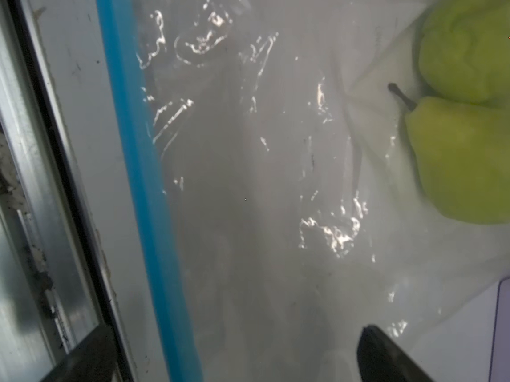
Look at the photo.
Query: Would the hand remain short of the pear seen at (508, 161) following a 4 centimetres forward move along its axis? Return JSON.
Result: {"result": true}
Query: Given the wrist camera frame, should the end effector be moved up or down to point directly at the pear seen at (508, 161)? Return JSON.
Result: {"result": "up"}
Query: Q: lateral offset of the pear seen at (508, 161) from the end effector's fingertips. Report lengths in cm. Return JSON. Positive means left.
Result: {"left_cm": -15.4}
